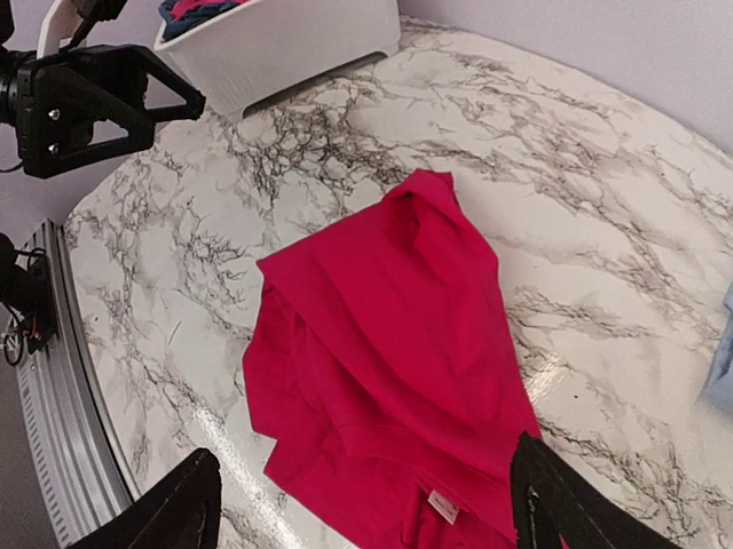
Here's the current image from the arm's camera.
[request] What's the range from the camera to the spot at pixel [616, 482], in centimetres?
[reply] Depth: 21 centimetres.
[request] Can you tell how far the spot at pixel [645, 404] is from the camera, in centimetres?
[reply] 23 centimetres.
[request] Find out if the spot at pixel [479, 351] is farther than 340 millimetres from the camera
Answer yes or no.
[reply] no
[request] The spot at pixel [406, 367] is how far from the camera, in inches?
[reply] Looks like 10 inches.
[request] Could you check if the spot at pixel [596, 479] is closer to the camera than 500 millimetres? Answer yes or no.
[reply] yes
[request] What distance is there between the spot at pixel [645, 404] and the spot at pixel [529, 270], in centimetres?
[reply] My estimate is 15 centimetres.
